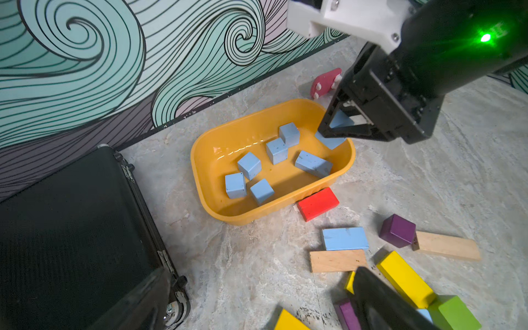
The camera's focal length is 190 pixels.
If the wrist rolled 180 degrees so the camera is upside down, would the blue brick at (x=235, y=181) show up to the left or right of the purple cube at (x=398, y=229)?
right
With x increasing to the right across the image, is the x-coordinate of the blue cube at (x=250, y=165) greater than that of the purple cube at (x=398, y=229)?
no
